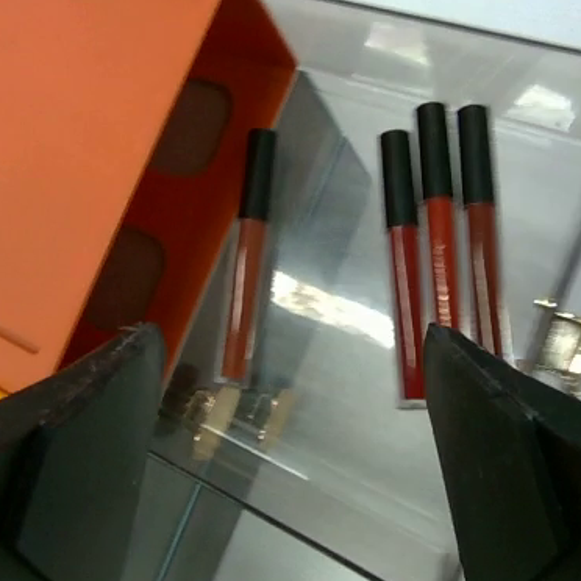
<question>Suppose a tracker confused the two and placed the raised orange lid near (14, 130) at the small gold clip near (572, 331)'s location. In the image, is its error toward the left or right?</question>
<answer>right</answer>
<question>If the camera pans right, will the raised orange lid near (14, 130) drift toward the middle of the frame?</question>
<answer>no</answer>
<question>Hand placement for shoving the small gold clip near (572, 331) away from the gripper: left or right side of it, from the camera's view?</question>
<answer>left</answer>
